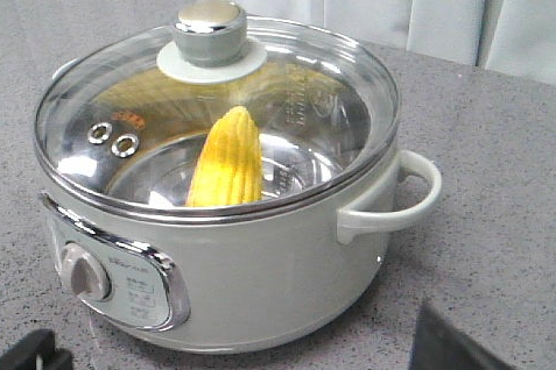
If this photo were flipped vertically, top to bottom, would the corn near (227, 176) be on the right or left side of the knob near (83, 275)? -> right
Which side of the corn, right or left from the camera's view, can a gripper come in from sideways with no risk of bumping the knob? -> right
